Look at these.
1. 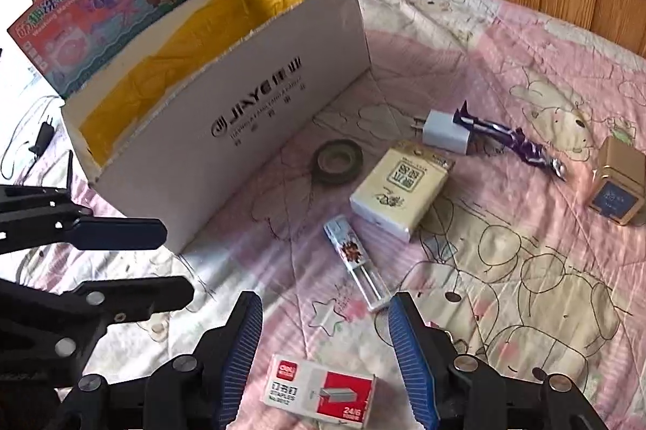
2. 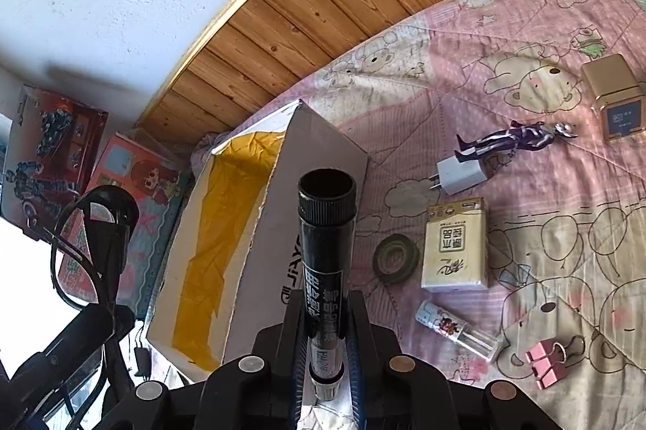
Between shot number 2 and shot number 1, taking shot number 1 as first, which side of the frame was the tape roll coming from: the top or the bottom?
the top
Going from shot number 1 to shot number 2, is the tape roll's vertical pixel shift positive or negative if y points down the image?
positive
